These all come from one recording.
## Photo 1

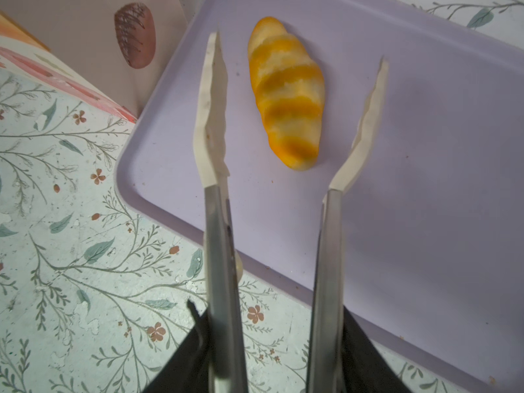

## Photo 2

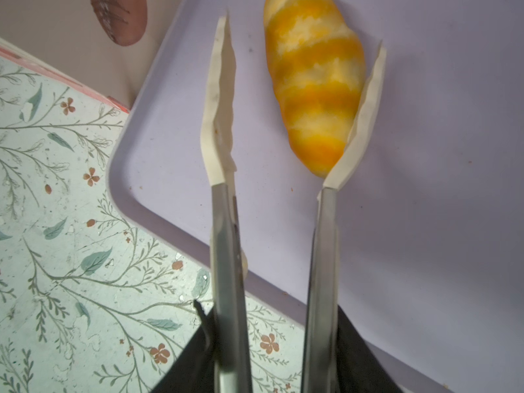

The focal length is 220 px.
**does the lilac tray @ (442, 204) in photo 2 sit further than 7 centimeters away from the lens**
Yes

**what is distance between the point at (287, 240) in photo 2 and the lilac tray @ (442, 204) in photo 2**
roughly 11.1 centimeters

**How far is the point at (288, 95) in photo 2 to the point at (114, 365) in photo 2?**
Around 23.9 centimeters.

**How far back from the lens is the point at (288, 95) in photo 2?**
It's about 13.9 centimeters away.

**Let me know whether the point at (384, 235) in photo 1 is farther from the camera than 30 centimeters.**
No

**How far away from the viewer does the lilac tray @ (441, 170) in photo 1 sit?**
The lilac tray @ (441, 170) in photo 1 sits about 18.5 centimeters away.

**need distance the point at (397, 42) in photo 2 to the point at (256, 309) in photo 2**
Straight line: 21.2 centimeters.

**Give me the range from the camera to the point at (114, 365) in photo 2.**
Approximately 19.0 centimeters.

